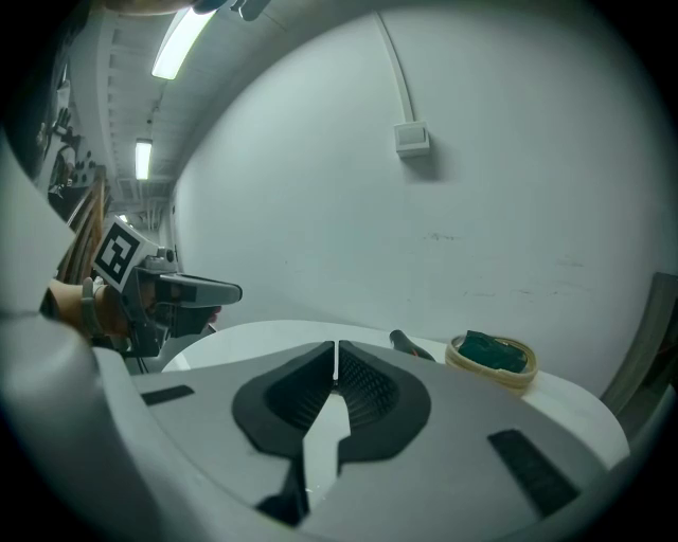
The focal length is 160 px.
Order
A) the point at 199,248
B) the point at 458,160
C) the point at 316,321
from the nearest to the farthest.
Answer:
the point at 458,160, the point at 316,321, the point at 199,248

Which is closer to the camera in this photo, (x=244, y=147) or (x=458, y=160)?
(x=458, y=160)

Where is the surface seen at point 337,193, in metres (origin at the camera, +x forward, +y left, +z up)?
(0.498, 0.004, 0.243)

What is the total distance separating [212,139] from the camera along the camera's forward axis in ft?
2.935

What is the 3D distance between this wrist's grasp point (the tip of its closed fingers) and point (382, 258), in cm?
39.8

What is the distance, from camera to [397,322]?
1.594ft

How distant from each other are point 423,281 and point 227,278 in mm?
1209

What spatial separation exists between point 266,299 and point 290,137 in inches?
30.69

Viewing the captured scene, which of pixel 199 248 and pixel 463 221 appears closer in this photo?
pixel 463 221

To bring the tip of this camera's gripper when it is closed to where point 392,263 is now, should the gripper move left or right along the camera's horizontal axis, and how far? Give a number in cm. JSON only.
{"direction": "right", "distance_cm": 16.6}

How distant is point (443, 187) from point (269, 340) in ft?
2.289

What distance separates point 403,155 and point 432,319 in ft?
1.575

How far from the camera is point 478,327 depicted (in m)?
0.363

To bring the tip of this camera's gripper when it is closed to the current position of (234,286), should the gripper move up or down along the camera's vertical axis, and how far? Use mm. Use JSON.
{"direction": "up", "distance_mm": 27}

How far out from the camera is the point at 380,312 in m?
0.508

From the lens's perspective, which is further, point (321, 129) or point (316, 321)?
point (316, 321)

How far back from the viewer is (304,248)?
61.0 centimetres

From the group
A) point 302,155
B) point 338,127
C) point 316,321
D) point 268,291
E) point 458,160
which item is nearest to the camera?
point 458,160

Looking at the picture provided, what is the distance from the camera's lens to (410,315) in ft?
1.514

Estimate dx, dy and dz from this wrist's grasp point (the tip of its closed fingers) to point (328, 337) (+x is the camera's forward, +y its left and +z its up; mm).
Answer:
(402, 26, -181)

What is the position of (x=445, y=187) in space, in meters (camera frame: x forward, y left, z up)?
(0.348, -0.278, 0.207)

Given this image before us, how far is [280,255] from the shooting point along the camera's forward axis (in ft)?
2.253

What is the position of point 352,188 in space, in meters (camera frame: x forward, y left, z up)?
(0.470, -0.042, 0.245)

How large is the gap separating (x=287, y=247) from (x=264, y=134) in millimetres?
584

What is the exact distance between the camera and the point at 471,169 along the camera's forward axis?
302 millimetres

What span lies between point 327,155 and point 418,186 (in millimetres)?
321

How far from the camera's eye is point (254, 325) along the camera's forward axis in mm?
580
